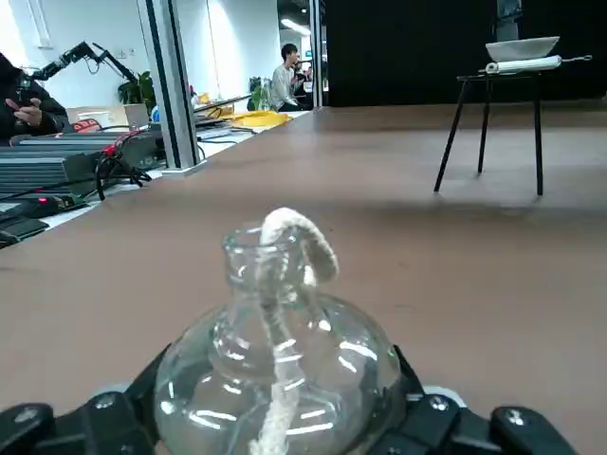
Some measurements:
The white wick at 321,254 lies to the gripper's right.
In image space, the end effector points at the white wick at 321,254 after moving up.
Distance from the fingertips to the alcohol lamp at 280,355: 53 mm.
